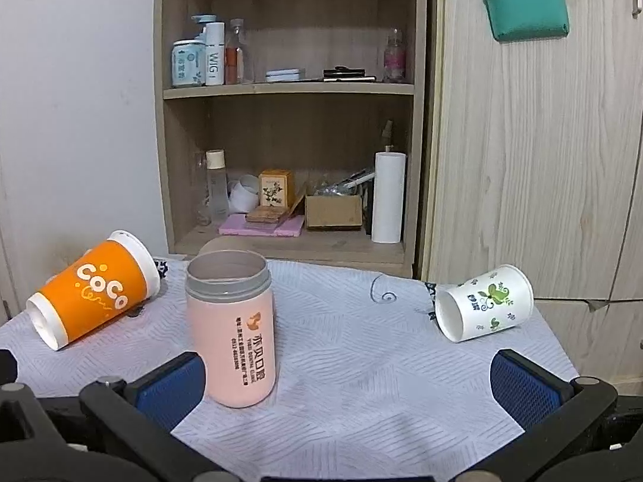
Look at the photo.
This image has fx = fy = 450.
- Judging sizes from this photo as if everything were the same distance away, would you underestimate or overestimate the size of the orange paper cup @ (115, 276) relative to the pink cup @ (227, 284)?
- underestimate
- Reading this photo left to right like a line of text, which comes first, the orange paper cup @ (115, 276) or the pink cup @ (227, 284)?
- the orange paper cup
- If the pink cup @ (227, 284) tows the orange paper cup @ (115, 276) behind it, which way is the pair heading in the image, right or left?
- right
